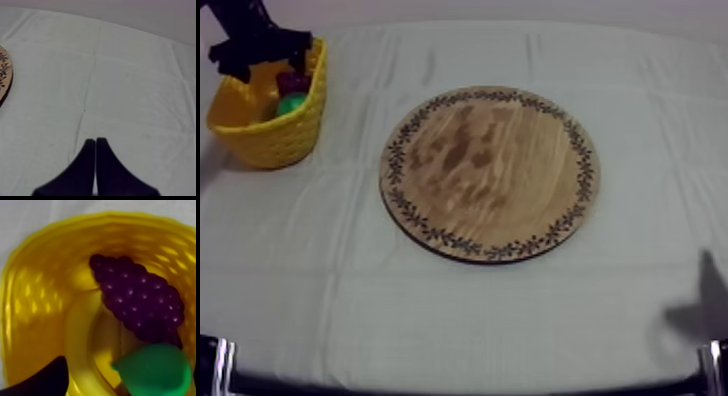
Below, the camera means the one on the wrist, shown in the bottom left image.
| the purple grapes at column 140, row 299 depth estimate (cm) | 20.3 |
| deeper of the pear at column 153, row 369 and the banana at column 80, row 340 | banana |
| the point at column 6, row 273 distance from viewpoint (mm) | 153 |
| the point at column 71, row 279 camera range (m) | 0.231 |
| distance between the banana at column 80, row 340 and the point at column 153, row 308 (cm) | 9.3 |
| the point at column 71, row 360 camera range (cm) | 23.4 |
